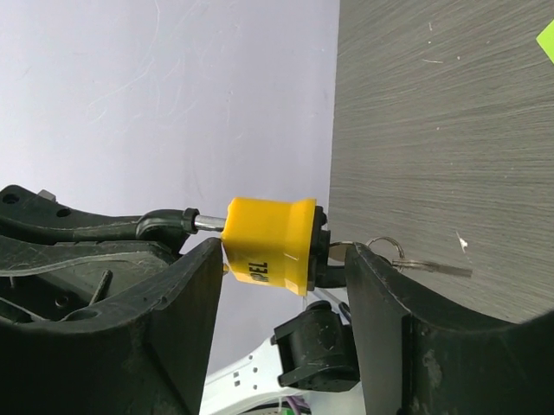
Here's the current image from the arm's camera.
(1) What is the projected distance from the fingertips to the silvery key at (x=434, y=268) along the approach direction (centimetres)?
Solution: 12.1 centimetres.
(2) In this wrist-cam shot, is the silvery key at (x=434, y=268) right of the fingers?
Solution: Yep.
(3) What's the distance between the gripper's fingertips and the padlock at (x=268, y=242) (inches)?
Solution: Distance is 0.6 inches.
